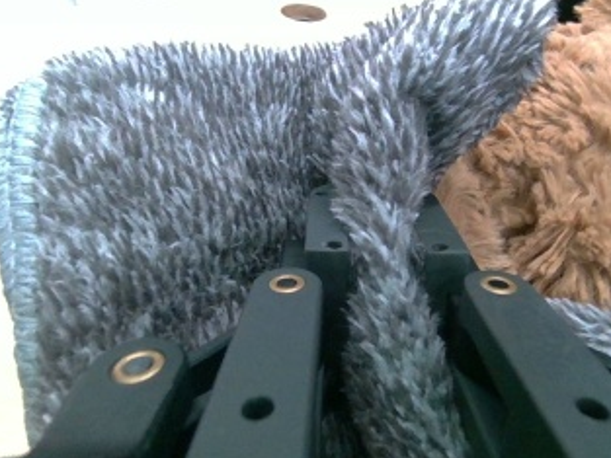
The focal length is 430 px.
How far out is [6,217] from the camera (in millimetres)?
103

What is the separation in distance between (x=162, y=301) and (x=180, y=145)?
0.043 meters

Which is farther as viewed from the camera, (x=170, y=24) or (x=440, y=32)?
(x=170, y=24)

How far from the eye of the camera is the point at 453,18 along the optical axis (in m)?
0.098

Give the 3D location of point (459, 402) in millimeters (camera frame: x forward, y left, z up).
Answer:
(70, -26, -30)

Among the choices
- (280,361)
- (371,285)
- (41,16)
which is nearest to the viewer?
(280,361)

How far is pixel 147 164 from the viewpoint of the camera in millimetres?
113

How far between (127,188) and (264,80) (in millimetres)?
55

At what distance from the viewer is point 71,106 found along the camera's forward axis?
110mm

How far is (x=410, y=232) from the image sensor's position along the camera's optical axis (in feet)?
0.290

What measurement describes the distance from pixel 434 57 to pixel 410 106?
0.043 feet

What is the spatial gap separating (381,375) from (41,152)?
9.2cm

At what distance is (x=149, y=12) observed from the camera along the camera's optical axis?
41.1cm

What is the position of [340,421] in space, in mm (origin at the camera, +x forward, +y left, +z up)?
(85, -7, -39)

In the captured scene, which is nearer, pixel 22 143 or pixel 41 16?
pixel 22 143

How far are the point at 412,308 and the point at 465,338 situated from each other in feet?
0.035

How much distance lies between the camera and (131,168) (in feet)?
0.363

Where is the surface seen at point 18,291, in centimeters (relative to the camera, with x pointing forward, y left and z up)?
(10.2, 6.5, -1.4)

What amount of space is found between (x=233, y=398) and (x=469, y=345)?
0.042 metres

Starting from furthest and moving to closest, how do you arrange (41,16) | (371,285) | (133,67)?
(41,16), (133,67), (371,285)

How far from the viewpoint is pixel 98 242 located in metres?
0.106

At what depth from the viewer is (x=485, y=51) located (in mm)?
96
